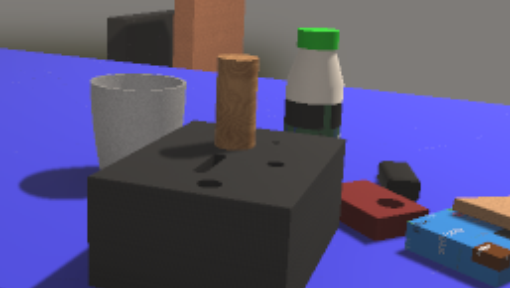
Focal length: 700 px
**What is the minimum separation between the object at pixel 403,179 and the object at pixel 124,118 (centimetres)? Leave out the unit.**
16.1

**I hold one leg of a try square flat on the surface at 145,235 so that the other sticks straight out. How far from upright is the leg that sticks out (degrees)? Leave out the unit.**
90

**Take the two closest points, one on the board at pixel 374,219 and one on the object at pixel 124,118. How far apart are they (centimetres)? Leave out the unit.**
11.6

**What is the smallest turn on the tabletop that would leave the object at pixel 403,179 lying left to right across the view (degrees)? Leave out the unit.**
89

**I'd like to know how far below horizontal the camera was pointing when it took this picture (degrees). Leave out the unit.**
15

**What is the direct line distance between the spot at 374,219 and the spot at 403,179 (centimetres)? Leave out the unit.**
8.5

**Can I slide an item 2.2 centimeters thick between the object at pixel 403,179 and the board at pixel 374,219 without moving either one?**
No

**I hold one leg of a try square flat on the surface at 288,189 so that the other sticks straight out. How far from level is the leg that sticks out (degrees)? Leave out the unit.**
89

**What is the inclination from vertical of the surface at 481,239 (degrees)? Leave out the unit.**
88

